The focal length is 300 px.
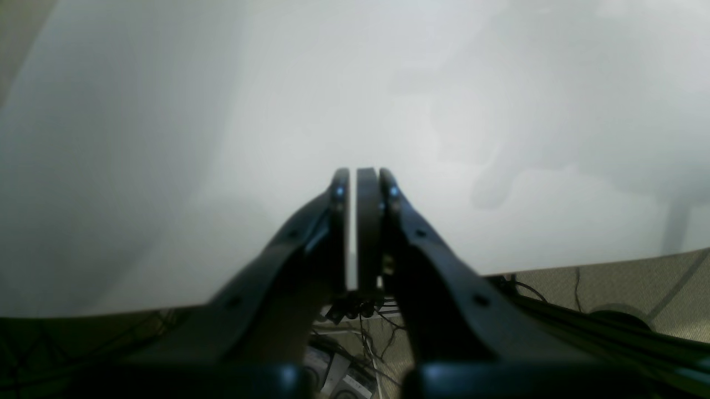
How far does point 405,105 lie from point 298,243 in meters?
0.13

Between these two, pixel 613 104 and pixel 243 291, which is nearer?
pixel 243 291

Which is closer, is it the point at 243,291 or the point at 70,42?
the point at 243,291

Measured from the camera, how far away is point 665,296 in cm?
81.1

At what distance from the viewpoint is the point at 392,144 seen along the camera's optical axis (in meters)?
0.17

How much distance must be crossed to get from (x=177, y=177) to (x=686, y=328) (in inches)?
47.70

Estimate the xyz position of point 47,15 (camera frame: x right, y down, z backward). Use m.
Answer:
(-0.267, -0.160, -0.250)

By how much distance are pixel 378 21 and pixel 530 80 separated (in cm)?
9.8

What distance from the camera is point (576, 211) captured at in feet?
0.50

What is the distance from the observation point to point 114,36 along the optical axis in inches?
9.05

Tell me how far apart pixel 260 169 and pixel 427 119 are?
10.5 cm

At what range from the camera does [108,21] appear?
234mm

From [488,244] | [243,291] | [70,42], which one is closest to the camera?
[243,291]

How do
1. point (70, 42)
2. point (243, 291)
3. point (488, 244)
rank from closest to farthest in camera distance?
1. point (243, 291)
2. point (488, 244)
3. point (70, 42)

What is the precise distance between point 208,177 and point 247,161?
28 millimetres

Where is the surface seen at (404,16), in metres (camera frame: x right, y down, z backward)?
(0.027, -0.117, -0.188)

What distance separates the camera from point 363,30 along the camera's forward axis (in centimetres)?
19.1

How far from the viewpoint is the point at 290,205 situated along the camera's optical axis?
0.586 feet

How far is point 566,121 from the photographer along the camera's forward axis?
0.530 feet

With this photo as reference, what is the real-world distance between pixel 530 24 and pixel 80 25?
1.100 feet

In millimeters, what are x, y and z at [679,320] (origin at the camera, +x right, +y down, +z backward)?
(862, 319, -795)

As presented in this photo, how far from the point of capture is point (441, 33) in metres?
0.18

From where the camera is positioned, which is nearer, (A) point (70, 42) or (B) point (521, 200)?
(B) point (521, 200)
